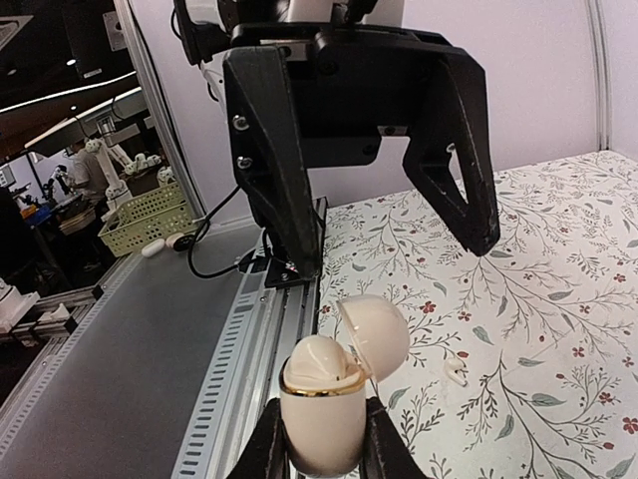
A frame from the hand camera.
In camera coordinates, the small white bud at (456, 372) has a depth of 285 mm.
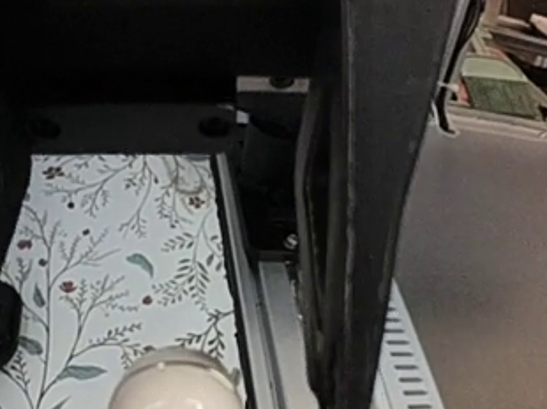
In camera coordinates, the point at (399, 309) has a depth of 449 mm.
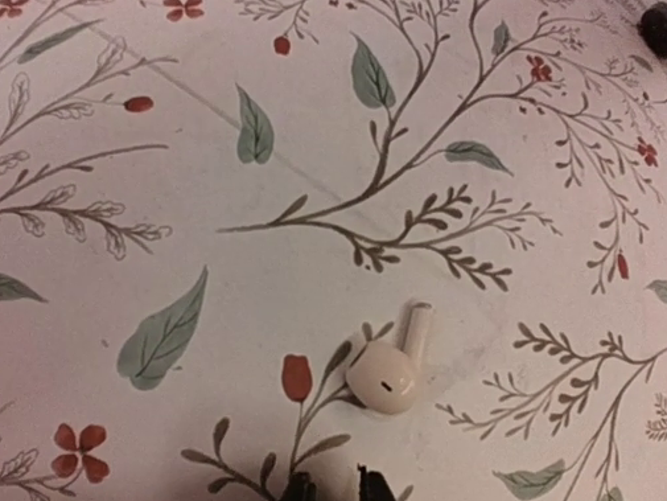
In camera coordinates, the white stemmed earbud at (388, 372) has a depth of 98 mm.
